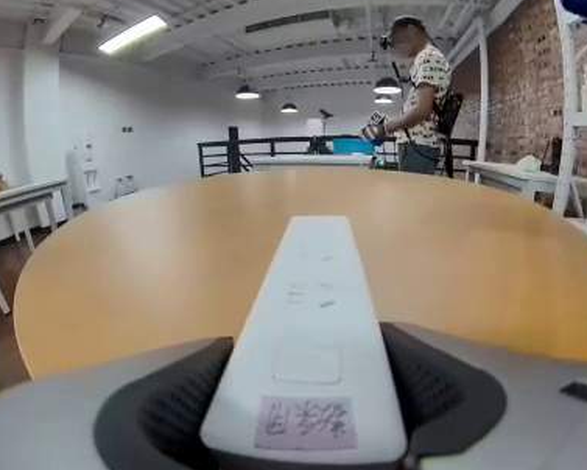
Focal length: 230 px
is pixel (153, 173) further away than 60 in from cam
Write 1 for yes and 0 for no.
1

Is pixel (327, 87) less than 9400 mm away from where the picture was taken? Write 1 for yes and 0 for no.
1

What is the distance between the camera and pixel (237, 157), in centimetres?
364.3 cm

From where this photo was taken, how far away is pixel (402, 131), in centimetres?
120.1 cm

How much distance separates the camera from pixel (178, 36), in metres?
2.474 m

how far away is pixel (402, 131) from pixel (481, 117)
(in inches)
90.7 in

